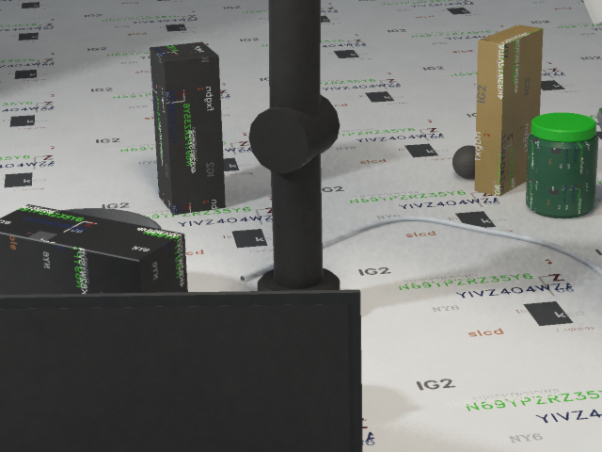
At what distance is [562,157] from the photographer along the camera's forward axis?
5.403 ft

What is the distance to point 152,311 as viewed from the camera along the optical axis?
1.011 metres

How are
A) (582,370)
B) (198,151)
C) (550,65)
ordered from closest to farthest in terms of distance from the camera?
1. (582,370)
2. (198,151)
3. (550,65)

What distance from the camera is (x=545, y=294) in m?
1.479

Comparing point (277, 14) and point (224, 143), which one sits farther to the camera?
point (224, 143)

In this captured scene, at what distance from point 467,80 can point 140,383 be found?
4.380ft

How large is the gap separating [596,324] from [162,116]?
23.11 inches

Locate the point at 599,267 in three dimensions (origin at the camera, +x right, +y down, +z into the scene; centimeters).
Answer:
(31.9, 4.5, 152.4)

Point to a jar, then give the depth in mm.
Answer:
(562,165), 1650 mm

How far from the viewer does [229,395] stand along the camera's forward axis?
1.016 m

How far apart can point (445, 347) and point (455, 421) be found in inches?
5.65

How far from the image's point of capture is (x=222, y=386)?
3.332 ft

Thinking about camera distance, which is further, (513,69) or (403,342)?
(513,69)

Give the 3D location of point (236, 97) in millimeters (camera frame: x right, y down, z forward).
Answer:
(-99, -197, 2191)

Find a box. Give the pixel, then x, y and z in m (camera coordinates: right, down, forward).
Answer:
(188,127), at (-0.133, -0.116, 1.688)

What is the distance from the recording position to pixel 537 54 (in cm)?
175.6

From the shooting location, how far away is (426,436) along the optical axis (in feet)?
3.973

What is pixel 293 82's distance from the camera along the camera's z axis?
1.342m

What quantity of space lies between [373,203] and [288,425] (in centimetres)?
74.9
